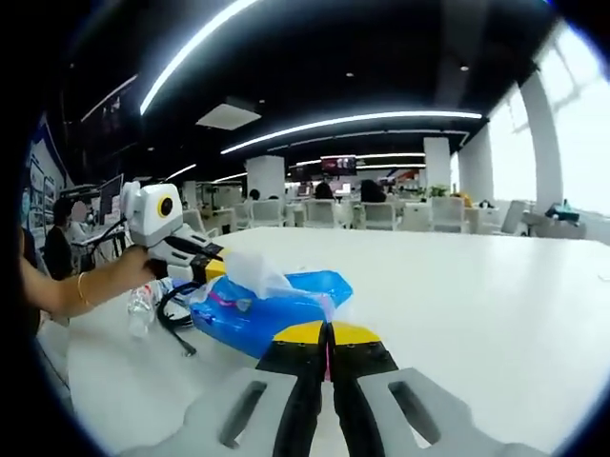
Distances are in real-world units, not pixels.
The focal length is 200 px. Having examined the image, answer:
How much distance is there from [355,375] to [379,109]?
422.0 cm

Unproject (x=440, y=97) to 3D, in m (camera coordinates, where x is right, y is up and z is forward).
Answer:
(2.101, 2.359, 2.483)

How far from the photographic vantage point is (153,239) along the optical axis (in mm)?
192

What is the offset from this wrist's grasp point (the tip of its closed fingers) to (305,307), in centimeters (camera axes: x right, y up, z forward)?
(-2.3, -0.4, 2.5)

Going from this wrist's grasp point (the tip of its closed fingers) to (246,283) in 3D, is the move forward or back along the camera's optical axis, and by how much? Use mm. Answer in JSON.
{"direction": "forward", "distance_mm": 35}

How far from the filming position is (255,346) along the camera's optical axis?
13.9cm

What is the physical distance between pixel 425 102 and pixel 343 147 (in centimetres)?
249.5

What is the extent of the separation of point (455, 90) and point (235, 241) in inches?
147.77

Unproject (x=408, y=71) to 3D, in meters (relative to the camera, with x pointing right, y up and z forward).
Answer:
(1.253, 2.295, 2.002)

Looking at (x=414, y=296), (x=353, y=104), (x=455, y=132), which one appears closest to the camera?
(x=414, y=296)

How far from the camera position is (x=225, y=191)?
461.8cm

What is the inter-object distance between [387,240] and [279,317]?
0.717 meters

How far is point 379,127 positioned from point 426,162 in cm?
145.8

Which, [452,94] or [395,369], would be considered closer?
[395,369]

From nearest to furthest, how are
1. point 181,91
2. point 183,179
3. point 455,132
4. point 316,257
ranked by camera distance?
1. point 316,257
2. point 181,91
3. point 455,132
4. point 183,179

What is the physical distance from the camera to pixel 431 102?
2.725m

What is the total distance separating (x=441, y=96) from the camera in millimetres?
2446

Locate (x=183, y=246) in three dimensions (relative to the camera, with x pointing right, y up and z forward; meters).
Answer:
(-0.190, -0.019, 0.232)

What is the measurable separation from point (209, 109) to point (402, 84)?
3216 mm

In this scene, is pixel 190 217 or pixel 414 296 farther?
pixel 190 217

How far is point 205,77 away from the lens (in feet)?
6.015

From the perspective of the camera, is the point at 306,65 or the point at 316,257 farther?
the point at 306,65

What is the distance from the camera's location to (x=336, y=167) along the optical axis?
322.3 centimetres

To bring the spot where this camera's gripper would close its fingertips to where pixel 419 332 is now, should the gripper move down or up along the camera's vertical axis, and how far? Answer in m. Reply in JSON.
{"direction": "down", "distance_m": 0.087}

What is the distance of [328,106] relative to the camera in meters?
3.254

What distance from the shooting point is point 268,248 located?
0.781 metres

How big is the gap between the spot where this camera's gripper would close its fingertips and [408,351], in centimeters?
15.6
